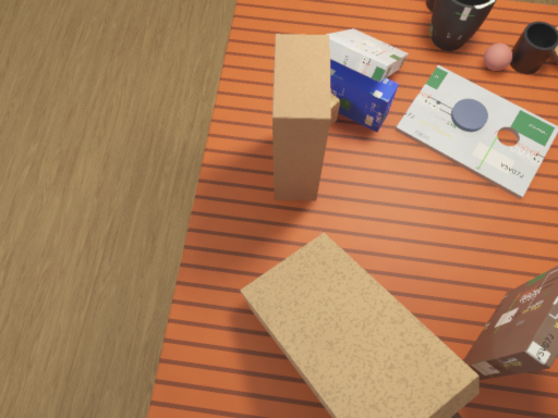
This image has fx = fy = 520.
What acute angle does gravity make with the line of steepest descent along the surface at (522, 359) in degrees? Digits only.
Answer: 0
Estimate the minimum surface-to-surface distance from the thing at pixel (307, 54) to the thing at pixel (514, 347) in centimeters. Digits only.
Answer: 25.6
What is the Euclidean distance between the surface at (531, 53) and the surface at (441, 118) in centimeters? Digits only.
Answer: 15.2
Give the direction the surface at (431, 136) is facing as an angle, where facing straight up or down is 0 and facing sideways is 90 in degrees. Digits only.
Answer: 0
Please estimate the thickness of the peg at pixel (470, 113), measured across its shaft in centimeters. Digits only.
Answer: 4.9
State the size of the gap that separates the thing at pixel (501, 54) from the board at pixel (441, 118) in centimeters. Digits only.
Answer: 3.3
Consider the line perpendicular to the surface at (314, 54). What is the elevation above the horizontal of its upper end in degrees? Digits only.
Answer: 90
